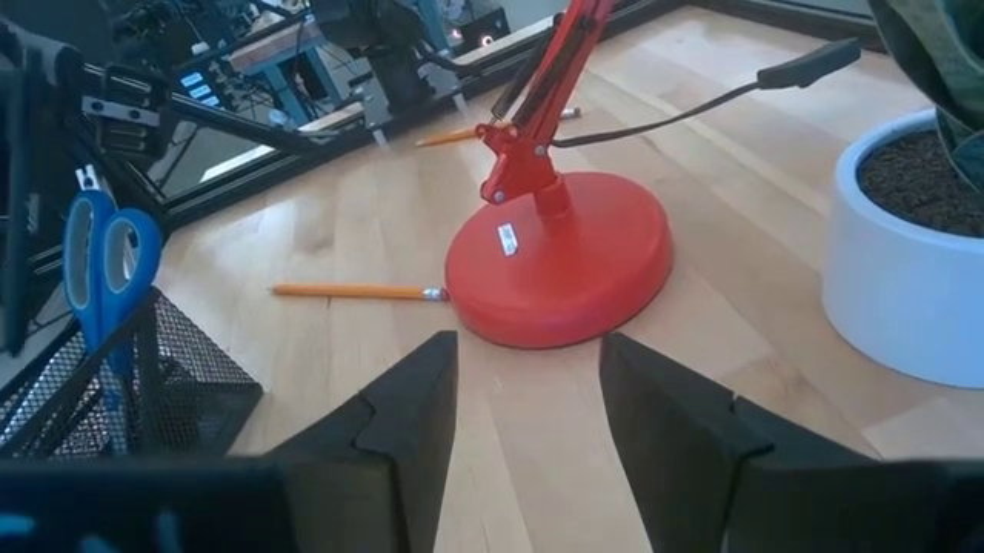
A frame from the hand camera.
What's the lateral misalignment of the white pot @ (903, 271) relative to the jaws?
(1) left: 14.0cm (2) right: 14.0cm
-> (2)
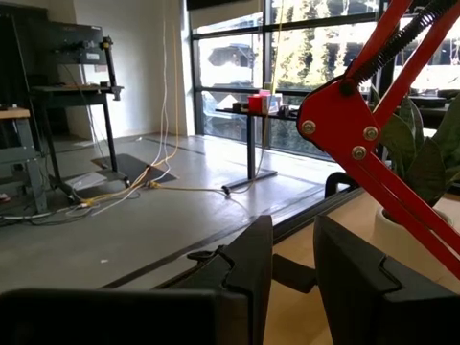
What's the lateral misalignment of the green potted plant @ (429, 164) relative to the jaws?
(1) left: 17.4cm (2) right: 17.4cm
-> (2)
